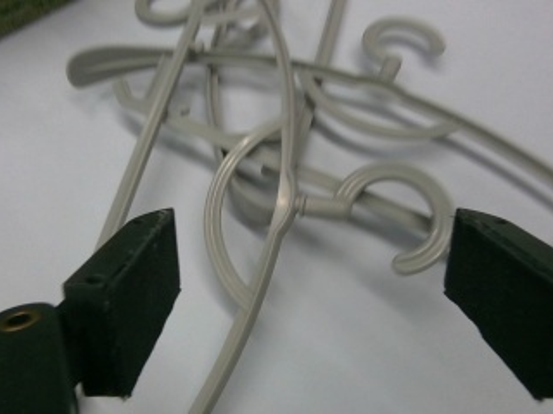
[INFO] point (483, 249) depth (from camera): 3.3 inches
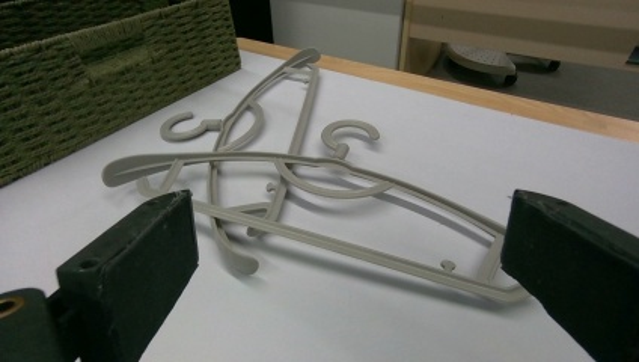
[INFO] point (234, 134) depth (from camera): 15.9 inches
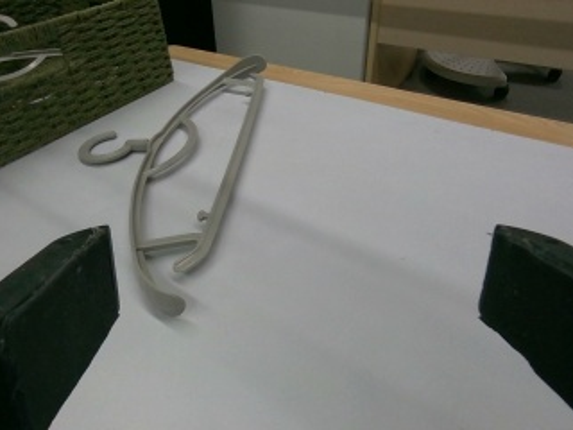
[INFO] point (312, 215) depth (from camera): 13.0 inches
